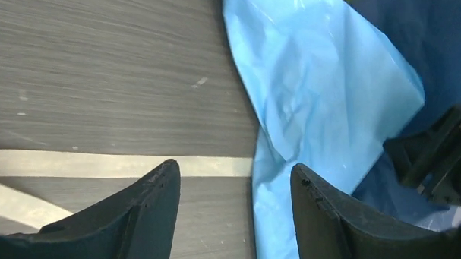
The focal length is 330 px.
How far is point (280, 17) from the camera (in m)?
0.391
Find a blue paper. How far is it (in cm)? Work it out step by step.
Location: (332, 83)
Edges: (258, 118), (423, 96)
Size in pixels = √((423 - 258)² + (118 - 96)²) = 166 px
Actual size ≈ 19.8 cm
Depth = focal length × actual size / size in pixels = 330 × 19.8 / 166 = 39.4 cm
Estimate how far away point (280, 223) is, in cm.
42.7
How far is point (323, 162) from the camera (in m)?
0.417
